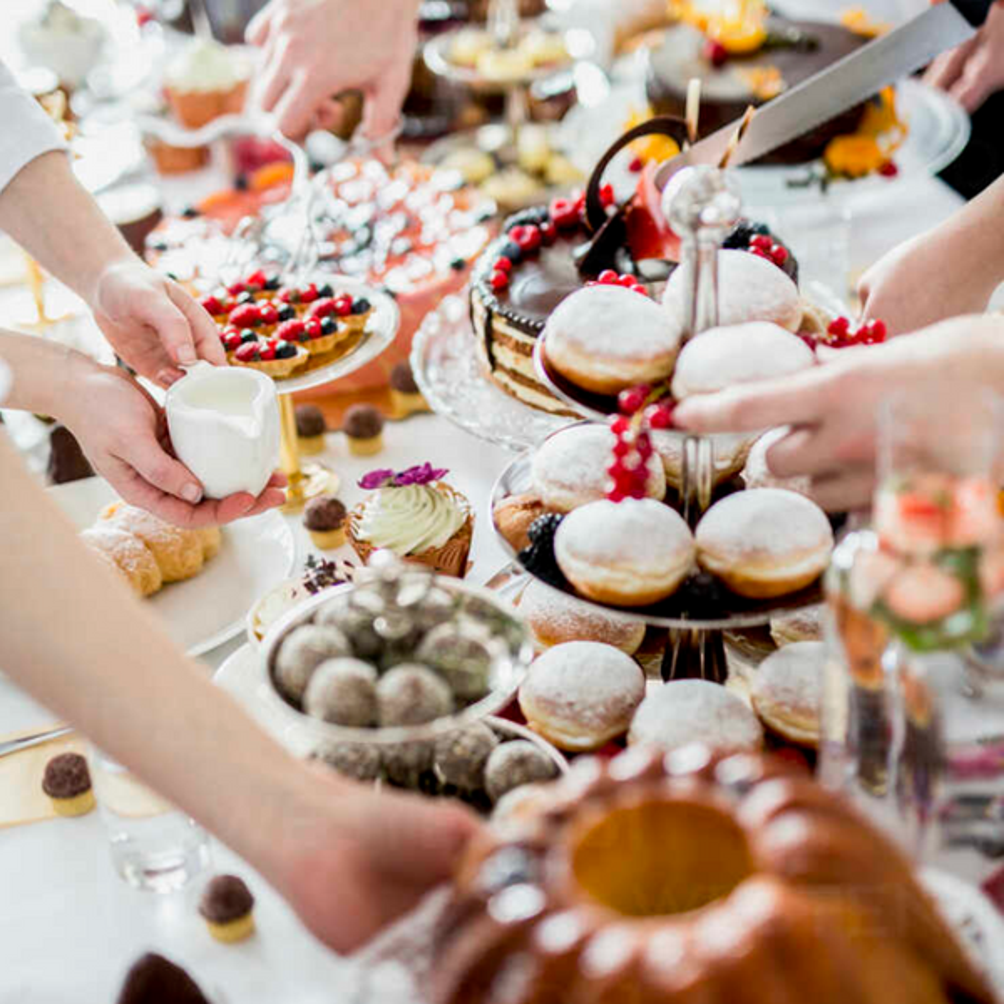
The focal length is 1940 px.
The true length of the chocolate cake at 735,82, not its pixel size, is 0.23 meters.
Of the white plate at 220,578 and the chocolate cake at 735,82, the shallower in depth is the white plate.
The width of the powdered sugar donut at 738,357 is 0.08 meters.
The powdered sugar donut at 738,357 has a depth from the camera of 1.08 meters.
